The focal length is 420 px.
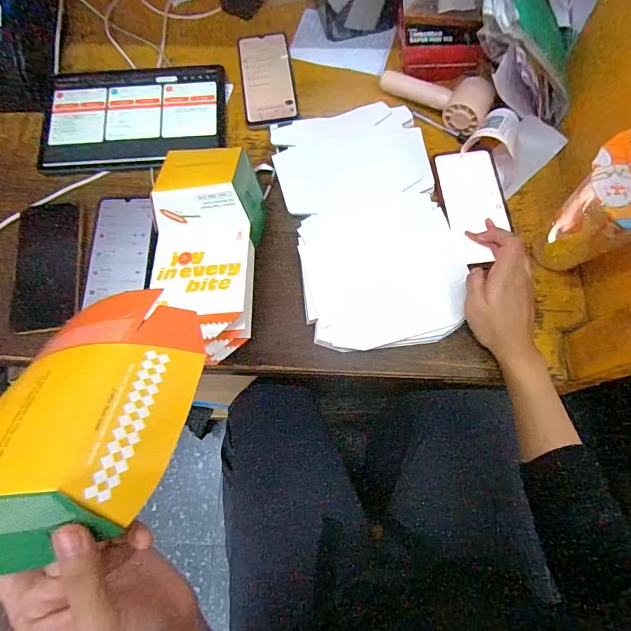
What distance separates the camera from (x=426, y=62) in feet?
1.84

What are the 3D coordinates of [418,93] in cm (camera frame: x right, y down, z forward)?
(14.0, -30.1, 56.9)

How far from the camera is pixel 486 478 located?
54.7 centimetres

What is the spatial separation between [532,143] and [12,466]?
60.7 cm

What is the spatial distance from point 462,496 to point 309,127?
533 millimetres

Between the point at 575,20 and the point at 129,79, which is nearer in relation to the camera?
the point at 575,20

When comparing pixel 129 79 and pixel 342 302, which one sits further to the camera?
pixel 129 79

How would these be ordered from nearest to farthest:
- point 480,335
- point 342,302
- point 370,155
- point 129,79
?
point 480,335
point 342,302
point 370,155
point 129,79

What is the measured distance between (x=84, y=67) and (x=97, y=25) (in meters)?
0.09

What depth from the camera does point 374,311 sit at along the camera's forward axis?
49.0 centimetres

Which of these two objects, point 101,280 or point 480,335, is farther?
point 101,280

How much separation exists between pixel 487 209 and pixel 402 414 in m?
0.30

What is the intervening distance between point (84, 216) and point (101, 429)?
41.7cm

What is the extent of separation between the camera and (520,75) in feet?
1.55

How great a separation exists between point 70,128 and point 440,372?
0.59 m

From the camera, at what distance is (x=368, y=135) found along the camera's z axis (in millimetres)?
558

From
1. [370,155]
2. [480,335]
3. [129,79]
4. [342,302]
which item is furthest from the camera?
[129,79]

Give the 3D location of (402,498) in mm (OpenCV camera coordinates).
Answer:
(119, 248, 568)

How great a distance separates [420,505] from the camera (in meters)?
0.56

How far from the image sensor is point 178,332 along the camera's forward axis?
0.885 feet

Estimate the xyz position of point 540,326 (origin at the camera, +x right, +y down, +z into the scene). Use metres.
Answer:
(0.258, 0.012, 0.481)

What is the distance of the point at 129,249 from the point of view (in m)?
0.53

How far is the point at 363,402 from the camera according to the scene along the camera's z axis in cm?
62.2
